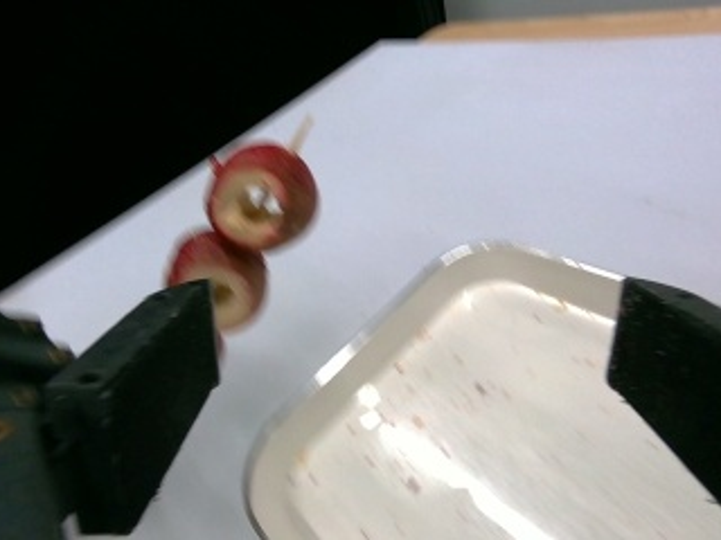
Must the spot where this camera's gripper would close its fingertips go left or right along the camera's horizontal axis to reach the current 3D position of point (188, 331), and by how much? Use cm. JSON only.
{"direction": "left", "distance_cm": 4.2}

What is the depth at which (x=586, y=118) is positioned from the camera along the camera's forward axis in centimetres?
29.9

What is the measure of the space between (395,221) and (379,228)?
0.01 meters

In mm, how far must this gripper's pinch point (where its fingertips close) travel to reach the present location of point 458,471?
82

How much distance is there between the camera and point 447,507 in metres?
0.16

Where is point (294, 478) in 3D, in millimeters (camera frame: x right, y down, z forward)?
(-25, 79, 185)

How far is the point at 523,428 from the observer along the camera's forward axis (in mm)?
166

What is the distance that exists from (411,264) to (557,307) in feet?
0.27

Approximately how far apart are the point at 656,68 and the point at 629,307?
299 mm

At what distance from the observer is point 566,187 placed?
257mm

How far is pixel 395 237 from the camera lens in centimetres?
28.0

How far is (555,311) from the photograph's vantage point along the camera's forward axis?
0.20 metres

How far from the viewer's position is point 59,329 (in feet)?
1.12

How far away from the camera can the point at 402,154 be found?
0.35m

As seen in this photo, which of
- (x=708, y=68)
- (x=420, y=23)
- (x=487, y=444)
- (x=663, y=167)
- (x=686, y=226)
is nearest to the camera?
(x=487, y=444)

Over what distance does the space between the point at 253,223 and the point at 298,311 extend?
0.422 ft

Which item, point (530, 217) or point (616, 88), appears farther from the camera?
point (616, 88)

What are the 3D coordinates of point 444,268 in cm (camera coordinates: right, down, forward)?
(3.8, -0.1, 22.0)

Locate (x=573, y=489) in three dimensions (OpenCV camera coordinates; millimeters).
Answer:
(65, 67, 147)

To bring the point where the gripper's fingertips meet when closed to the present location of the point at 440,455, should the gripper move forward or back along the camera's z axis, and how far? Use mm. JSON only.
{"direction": "forward", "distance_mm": 58}

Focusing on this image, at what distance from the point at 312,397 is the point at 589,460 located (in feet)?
0.33

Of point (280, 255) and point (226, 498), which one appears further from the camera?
point (280, 255)

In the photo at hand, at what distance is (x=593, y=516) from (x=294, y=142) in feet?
1.20

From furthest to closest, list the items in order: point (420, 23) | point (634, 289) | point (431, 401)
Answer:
point (420, 23) → point (431, 401) → point (634, 289)

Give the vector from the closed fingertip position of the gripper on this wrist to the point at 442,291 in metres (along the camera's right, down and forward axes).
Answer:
(0.027, 0.001, 0.109)

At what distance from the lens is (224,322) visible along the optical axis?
143 mm

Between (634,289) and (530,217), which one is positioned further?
(530,217)
